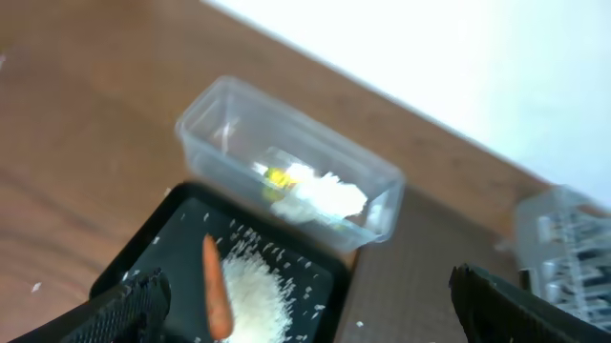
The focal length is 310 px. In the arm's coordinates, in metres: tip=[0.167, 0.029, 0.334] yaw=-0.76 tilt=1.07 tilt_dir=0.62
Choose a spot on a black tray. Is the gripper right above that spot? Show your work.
Black tray: pixel (163, 242)
Where the gripper would land: below the image
Offset right in the image ≈ -0.082 m
Offset up in the image ≈ 0.122 m
Image right, in the arm's axes = (cos(yaw), sin(yaw)) = (cos(-0.76), sin(-0.76)) = (0.725, -0.689)
Image up, in the arm's axes = (-sin(yaw), cos(yaw)) = (0.689, 0.725)
Move = offset right × image right + offset up × image up = -0.082 × (0.725, -0.689) + 0.122 × (0.689, 0.725) = (0.025, 0.145) m
Target = tip + move = (0.167, 0.029) + (0.025, 0.145) = (0.192, 0.174) m
Distance to move = √(0.025² + 0.145²) = 0.147 m
Lined up (within 0.02 m)? 0.147 ≥ 0.02, so no
